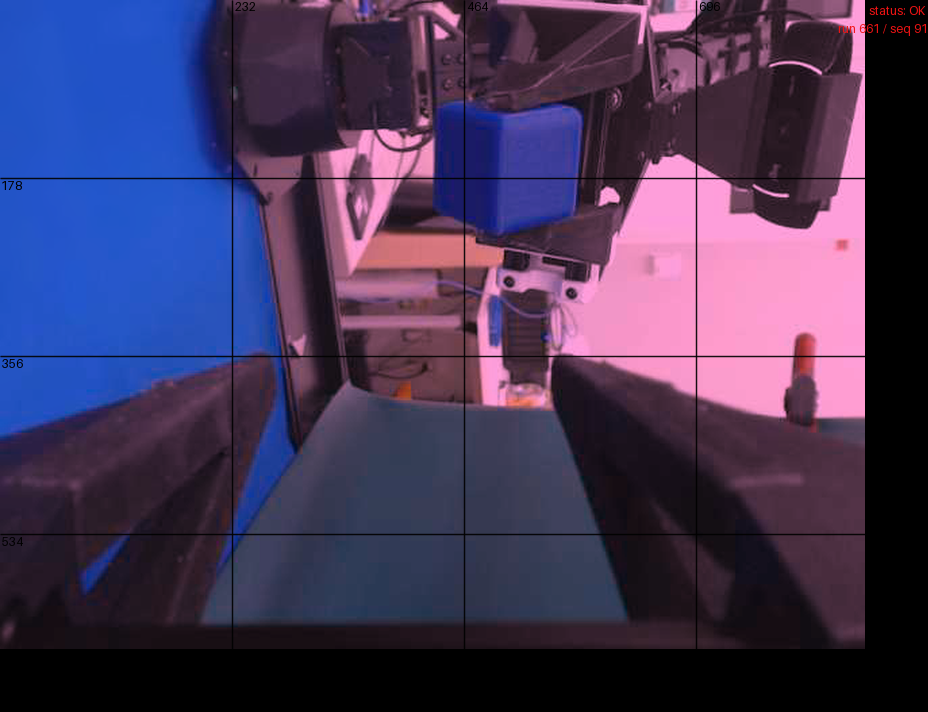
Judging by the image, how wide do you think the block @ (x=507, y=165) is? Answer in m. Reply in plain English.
I'd estimate 0.052 m.
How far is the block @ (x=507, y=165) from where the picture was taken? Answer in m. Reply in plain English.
That's 0.301 m.
